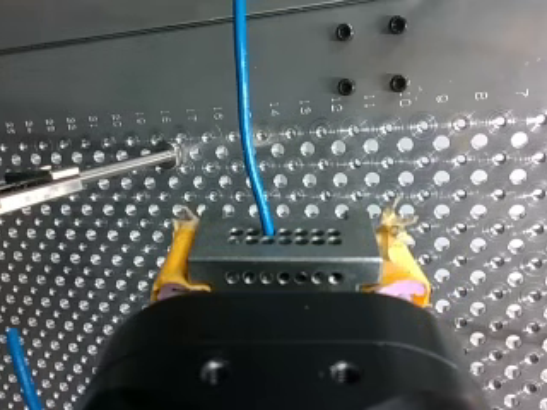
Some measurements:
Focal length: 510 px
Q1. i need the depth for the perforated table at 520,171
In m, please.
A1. 0.282 m

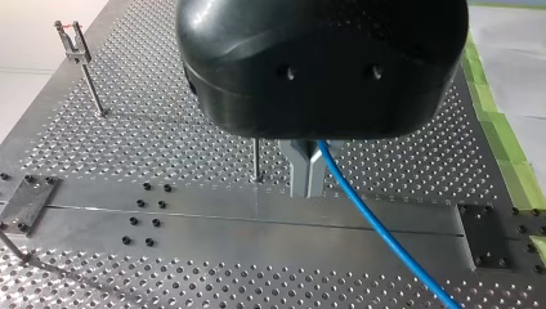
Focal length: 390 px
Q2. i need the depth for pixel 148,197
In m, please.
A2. 0.562 m

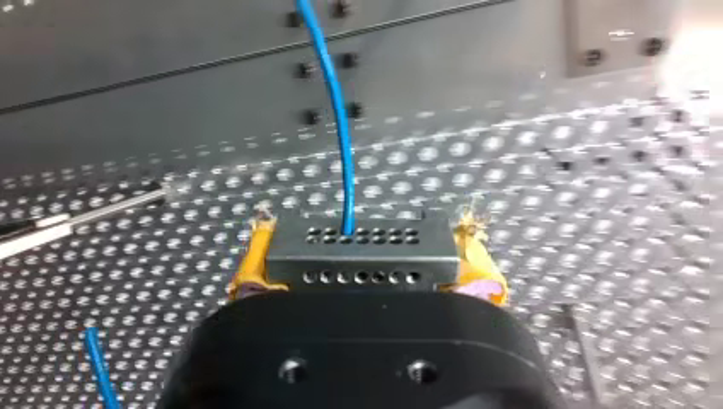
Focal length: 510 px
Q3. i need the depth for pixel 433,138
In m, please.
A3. 0.324 m

